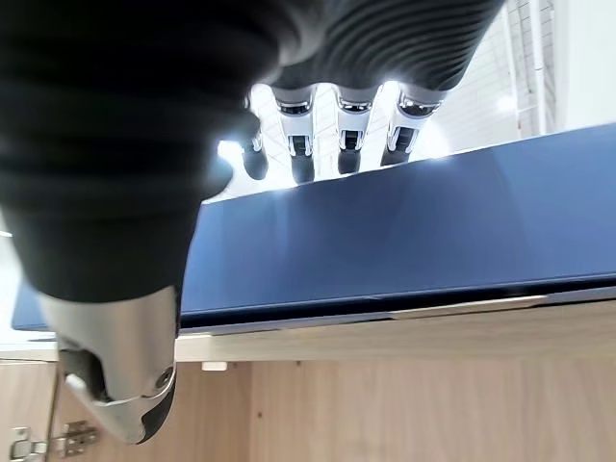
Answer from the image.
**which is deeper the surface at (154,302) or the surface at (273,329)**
the surface at (273,329)

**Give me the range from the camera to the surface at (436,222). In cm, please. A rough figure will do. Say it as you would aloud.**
eight centimetres

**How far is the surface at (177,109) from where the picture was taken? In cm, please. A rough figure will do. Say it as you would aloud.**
five centimetres

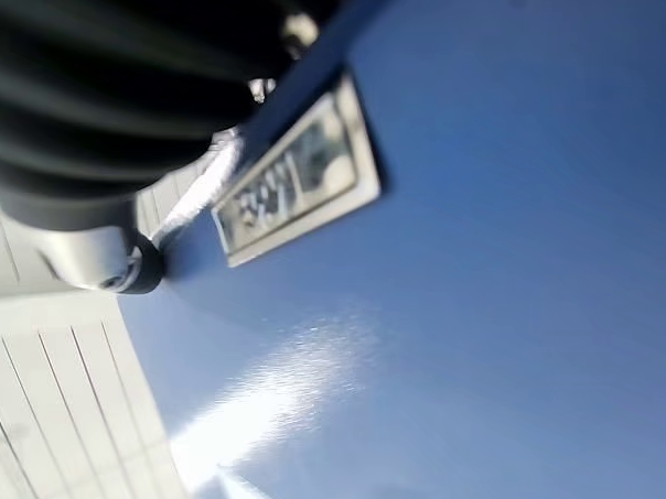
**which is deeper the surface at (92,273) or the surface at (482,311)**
the surface at (92,273)

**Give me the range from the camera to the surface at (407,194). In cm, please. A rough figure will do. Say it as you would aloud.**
seven centimetres

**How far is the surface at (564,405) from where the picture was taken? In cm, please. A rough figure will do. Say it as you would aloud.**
six centimetres

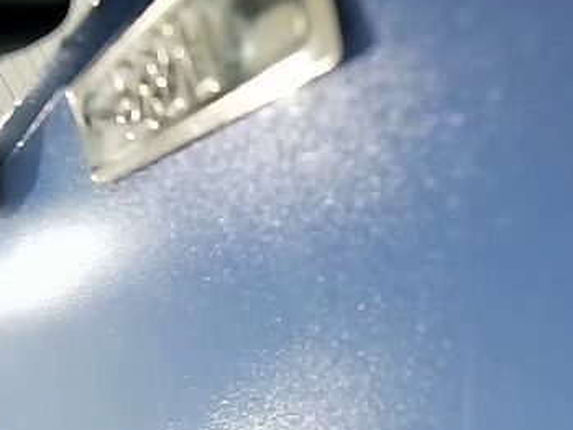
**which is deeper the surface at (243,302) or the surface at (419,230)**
the surface at (243,302)

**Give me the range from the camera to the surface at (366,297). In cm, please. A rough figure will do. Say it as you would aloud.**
seven centimetres

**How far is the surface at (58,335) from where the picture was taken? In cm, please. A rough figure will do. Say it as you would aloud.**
fifteen centimetres

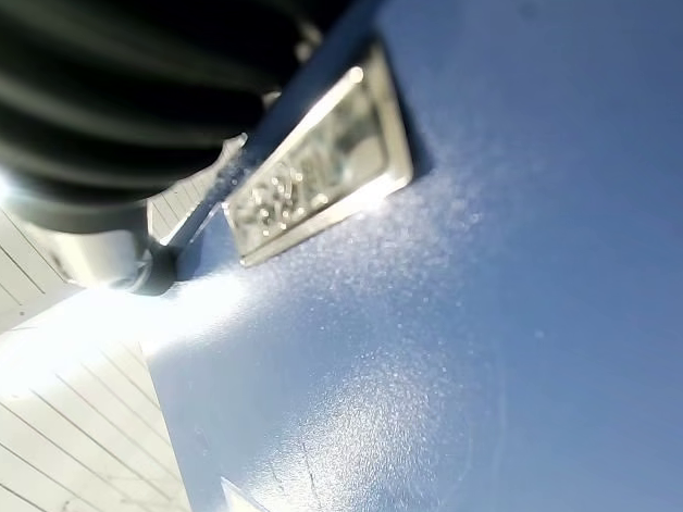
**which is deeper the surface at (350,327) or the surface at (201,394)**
the surface at (201,394)

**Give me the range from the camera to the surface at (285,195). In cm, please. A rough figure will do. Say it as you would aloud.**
nine centimetres

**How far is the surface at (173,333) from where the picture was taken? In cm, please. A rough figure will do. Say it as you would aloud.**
seventeen centimetres

